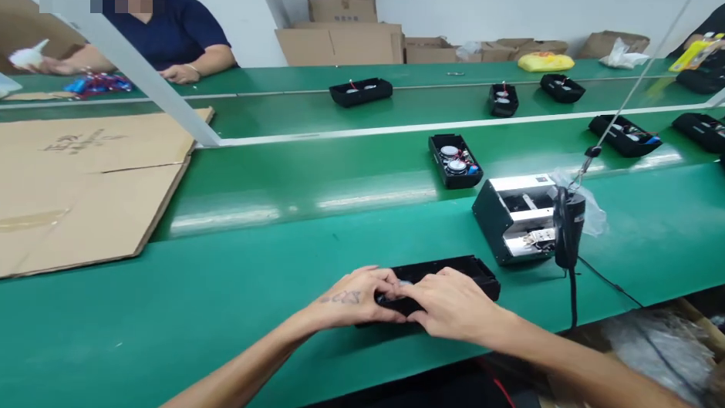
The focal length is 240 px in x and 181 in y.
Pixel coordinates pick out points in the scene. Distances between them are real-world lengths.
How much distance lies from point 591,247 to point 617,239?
0.267 feet

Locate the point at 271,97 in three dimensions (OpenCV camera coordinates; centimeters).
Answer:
(-32.9, -54.5, 108.1)

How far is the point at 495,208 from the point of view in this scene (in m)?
0.392

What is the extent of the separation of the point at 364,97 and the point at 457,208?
2.361ft

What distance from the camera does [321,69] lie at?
124.6 cm

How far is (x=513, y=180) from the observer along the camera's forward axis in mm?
393

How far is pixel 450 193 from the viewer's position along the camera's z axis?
59.4 centimetres

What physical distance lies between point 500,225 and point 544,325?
0.229 m

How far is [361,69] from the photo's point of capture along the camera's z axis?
1.229 meters

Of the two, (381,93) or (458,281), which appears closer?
(458,281)

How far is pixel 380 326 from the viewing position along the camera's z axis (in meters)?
0.396

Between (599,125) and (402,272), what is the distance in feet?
3.194

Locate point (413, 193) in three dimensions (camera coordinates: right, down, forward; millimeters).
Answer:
(130, -34, 603)

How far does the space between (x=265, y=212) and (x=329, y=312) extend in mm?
400

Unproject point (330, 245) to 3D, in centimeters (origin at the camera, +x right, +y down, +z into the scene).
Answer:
(-6.0, 11.3, 53.5)

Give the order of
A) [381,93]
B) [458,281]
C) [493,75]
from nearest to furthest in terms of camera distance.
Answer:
[458,281] < [381,93] < [493,75]

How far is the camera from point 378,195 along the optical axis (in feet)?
2.029

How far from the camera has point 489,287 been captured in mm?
333

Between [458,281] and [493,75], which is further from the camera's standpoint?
[493,75]

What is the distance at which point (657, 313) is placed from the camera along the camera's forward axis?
570 mm

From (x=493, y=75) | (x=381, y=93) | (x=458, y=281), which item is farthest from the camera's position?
(x=493, y=75)

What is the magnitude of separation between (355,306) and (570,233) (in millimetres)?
310
